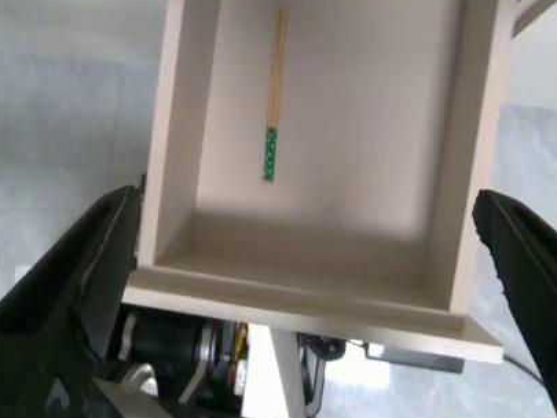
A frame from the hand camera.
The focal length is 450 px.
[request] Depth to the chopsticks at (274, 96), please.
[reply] Approx. 611 millimetres
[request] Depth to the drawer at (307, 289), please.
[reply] Approx. 489 millimetres
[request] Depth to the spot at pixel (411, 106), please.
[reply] Approx. 585 millimetres
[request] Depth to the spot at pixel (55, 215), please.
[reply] Approx. 1015 millimetres
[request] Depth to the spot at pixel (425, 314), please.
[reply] Approx. 456 millimetres
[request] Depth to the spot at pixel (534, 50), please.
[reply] Approx. 511 millimetres
